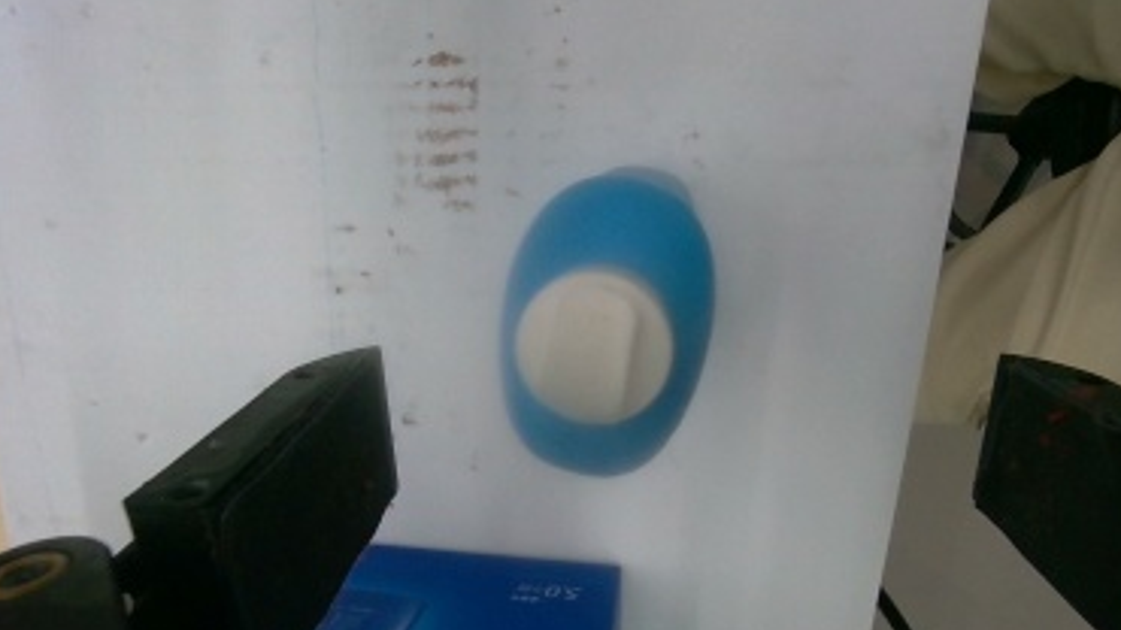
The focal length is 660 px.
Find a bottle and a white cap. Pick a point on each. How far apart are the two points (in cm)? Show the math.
Bottle: at (610, 243), depth ≈ 14.8 cm
White cap: at (595, 346), depth ≈ 12.5 cm
Difference in the image plane ≈ 2.3 cm
Depth difference = 14.8 − 12.5 = 2.3 cm
Straight-line distance = √(difference in the image plane² + depth difference²) = √(2.3² + 2.3²) = 3.3 cm
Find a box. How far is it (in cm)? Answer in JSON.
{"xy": [480, 619], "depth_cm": 30.2}
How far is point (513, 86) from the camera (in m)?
0.302
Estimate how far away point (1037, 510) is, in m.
0.083
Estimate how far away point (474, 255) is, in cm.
31.8
